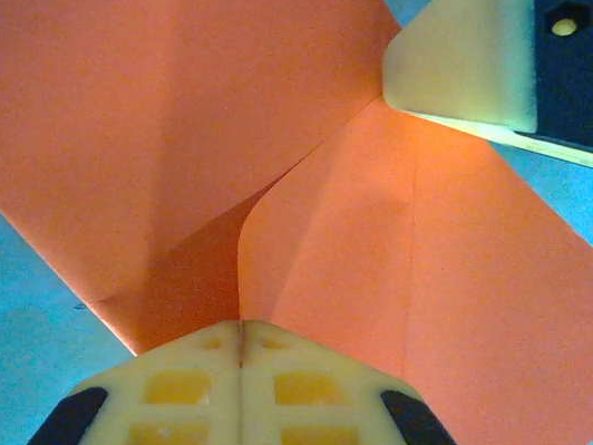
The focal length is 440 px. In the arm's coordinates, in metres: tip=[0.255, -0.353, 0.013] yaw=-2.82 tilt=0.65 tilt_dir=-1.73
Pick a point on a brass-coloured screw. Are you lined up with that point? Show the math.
Brass-coloured screw: pixel (564, 26)
Spot straight below the gripper: (241, 317)
Error right in the picture ≈ 0.040 m
Error up in the picture ≈ 0.053 m
Picture right, in the arm's axes = (cos(yaw), sin(yaw)) = (cos(-2.82), sin(-2.82)) = (-0.949, -0.316)
Picture up, in the arm's axes = (-sin(yaw), cos(yaw)) = (0.316, -0.949)
Move = error right × picture right + error up × picture up = 0.040 × (-0.949, -0.316) + 0.053 × (0.316, -0.949) = (-0.021, -0.063) m
Goal = tip + move = (0.255, -0.353) + (-0.021, -0.063) = (0.234, -0.416) m
Distance to move = √((-0.021)² + (-0.063)²) = 0.066 m
Lined up (within 0.02 m)? 0.066 ≥ 0.02, so no
